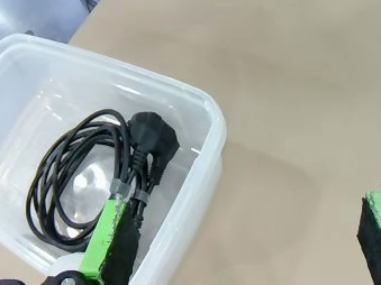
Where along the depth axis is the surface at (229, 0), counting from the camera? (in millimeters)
That's 570mm.
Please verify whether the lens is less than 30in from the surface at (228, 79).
Yes
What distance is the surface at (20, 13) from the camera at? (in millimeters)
Looks like 2147mm.
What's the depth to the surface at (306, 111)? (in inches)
Its depth is about 18.2in.
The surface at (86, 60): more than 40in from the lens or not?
No
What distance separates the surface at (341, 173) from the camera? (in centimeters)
Estimated at 42.0cm.
